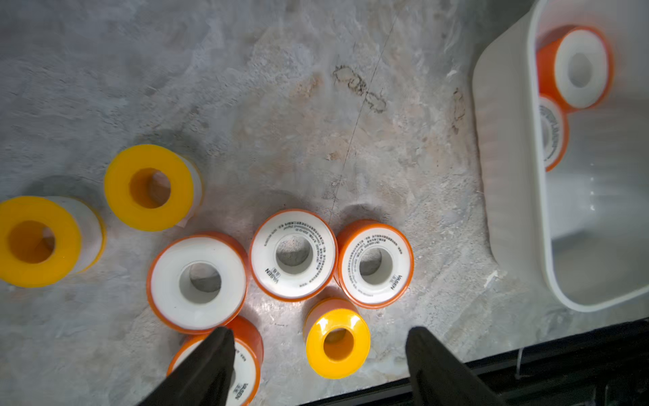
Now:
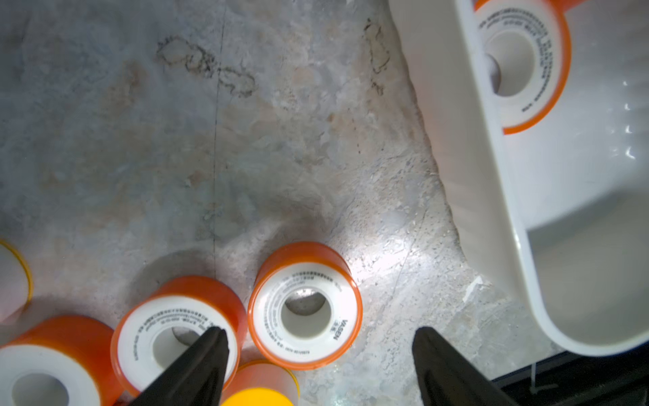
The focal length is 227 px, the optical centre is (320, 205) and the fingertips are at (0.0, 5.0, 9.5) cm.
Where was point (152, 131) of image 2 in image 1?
[316, 118]
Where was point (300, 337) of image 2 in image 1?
[368, 283]
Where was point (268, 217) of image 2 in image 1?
[372, 194]
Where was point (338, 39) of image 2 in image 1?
[438, 94]
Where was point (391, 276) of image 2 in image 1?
[441, 256]
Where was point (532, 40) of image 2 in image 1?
[549, 124]
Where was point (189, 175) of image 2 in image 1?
[330, 153]
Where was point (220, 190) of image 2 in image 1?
[347, 168]
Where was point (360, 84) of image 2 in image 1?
[445, 124]
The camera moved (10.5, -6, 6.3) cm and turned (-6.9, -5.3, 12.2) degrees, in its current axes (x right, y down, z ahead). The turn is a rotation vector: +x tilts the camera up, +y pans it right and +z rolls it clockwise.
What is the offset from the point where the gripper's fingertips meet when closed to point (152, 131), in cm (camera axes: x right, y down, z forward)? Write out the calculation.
In image 1: (316, 118)
Lens distortion: small
With the camera's turn undone = (316, 118) rotated by (6.9, 5.3, -12.2) degrees = (315, 86)
Parallax in x = 315 - 152 = 163 px
Pixels from centre = 315 - 320 = -5 px
Depth = (focal length * move right - pixels from centre * move ahead) / parallax = (227 * 10.5 - (-5) * 6.3) / 163 = (2383.5 - (-31.5)) / 163 = 2415 / 163 = 14.8 cm
Right of the camera ≈ -11.0 cm
Down from the camera ≈ -4.6 cm
Offset = (right, down, depth) - fingertips = (-11.0, -4.6, 14.8) - (0.0, 5.0, 9.5) = (-11.0, -9.6, 5.3) cm
Between the fingers? no
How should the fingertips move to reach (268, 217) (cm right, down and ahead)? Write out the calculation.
In image 1: (372, 194)
Lens distortion: small
With the camera's turn undone = (372, 194) rotated by (6.9, 5.3, -12.2) degrees = (389, 152)
Parallax in x = 389 - 268 = 121 px
Pixels from centre = 389 - 320 = 69 px
Depth = (focal length * move right - pixels from centre * move ahead) / parallax = (227 * 10.5 - 69 * 6.3) / 121 = (2383.5 - 434.7) / 121 = 1948.8 / 121 = 16.1 cm
Right of the camera = (x - centre x) * depth / focal length = (268 - 320) * 16.1 / 227 = -3.7 cm
Down from the camera = (y - centre y) * depth / focal length = (217 - 205) * 16.1 / 227 = 0.9 cm
Offset = (right, down, depth) - fingertips = (-3.7, 0.9, 16.1) - (0.0, 5.0, 9.5) = (-3.7, -4.1, 6.6) cm
Between the fingers? no
